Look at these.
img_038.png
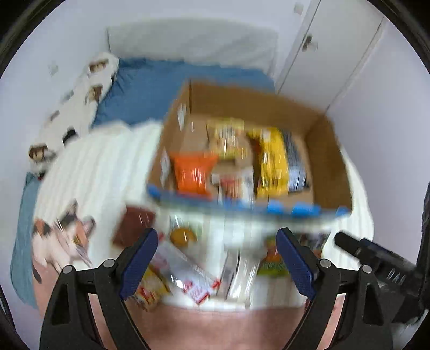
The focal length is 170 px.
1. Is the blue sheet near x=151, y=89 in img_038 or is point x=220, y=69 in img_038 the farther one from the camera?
Point x=220, y=69 in img_038 is deeper.
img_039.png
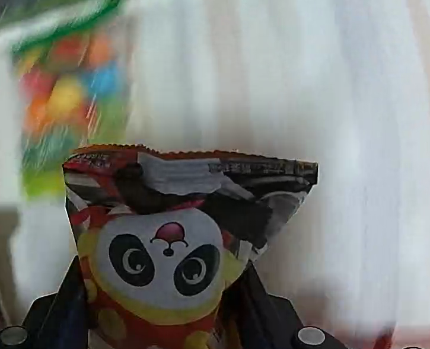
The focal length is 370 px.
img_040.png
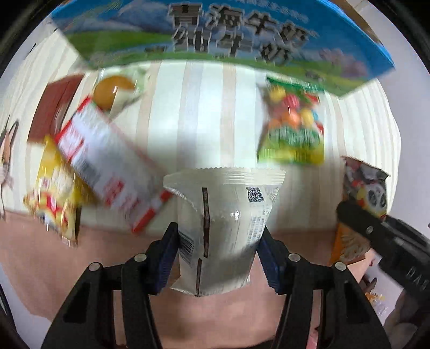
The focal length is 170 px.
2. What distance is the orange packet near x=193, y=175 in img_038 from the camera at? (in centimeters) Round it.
I'd estimate 27 cm.
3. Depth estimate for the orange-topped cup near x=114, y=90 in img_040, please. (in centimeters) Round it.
It's 11 cm away.
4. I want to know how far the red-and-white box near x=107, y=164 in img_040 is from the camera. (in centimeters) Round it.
Depth: 11 cm.
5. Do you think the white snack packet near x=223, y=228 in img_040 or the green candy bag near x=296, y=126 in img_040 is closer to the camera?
The white snack packet is the nearer one.
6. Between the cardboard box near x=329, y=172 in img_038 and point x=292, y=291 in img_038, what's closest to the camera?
The closer one is point x=292, y=291 in img_038.
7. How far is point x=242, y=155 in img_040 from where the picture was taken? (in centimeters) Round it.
Looks like 14 cm.
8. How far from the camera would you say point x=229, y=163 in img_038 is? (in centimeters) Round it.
33 cm, roughly.
